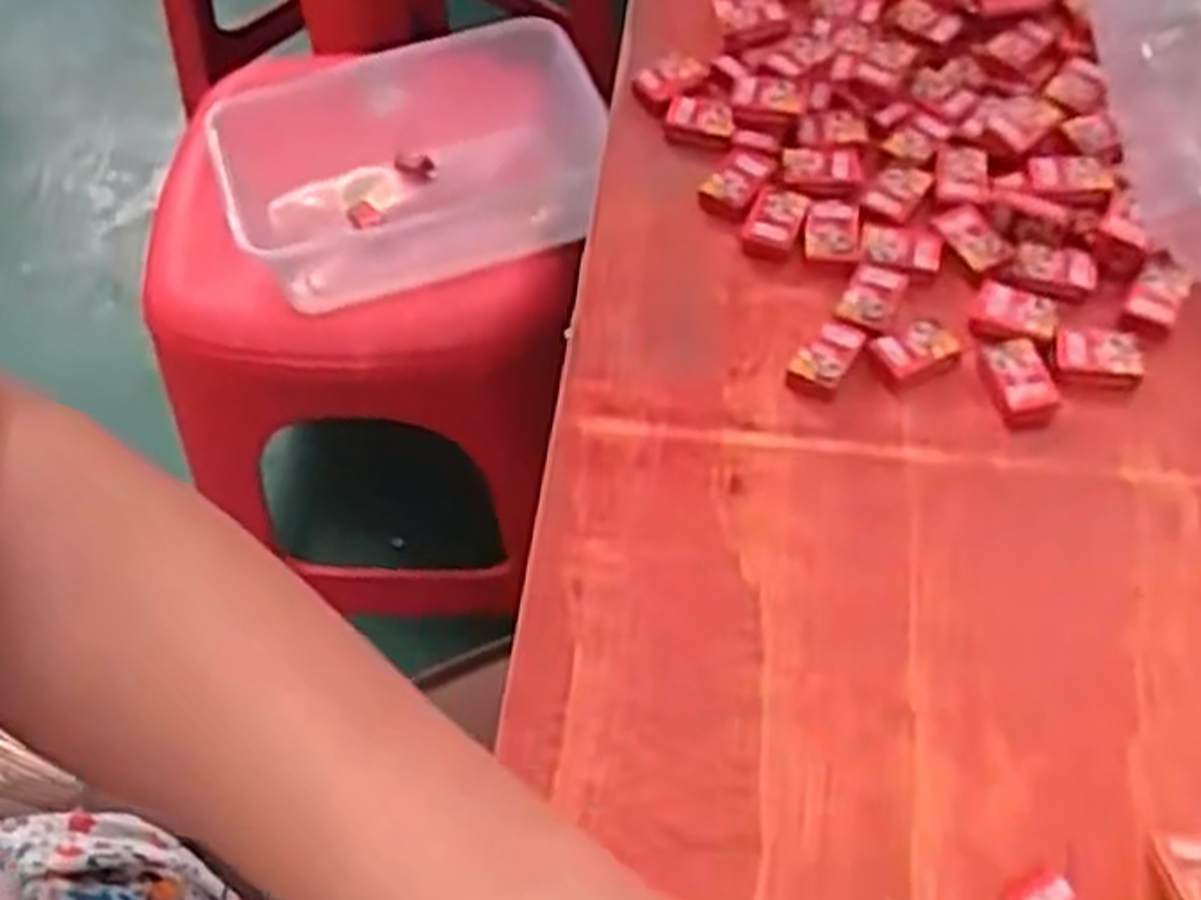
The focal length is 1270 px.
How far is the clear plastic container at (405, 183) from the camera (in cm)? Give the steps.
Opposite edges: (225, 216), (607, 112)
Physical size ≈ 26.4 cm
Apparent size = √((607 - 225)² + (216 - 112)²) = 396 px
Distance = focal length · physical size / apparent size = 1270 · 26.4 / 396 = 84.7 cm
